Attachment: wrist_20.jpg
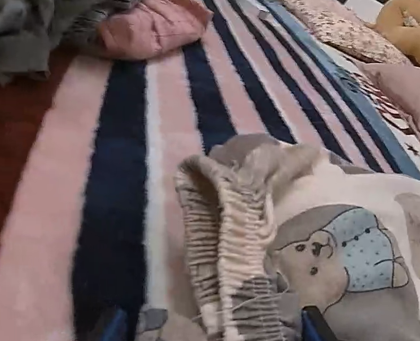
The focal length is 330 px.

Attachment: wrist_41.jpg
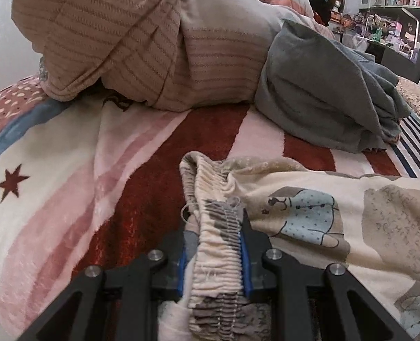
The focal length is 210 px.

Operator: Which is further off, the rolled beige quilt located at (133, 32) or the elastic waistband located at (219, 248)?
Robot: rolled beige quilt
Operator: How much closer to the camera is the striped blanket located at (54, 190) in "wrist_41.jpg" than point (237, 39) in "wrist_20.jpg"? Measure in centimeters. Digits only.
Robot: 33.3
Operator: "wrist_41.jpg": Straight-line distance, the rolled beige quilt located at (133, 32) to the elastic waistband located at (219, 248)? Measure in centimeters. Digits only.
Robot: 21.3
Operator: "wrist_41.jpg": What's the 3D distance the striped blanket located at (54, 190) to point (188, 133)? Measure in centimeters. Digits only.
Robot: 16.2
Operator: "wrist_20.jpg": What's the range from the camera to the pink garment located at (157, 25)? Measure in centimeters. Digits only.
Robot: 29.4
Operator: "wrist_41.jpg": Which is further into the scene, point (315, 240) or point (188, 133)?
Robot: point (188, 133)
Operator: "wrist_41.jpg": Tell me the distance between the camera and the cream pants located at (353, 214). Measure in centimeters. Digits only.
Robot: 11.1
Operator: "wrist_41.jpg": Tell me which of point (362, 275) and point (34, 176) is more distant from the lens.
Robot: point (34, 176)
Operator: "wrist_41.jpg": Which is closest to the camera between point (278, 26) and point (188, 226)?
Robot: point (188, 226)
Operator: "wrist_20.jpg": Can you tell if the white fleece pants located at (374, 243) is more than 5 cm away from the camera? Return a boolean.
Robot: true
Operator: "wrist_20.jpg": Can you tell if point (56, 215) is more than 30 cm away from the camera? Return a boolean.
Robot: false
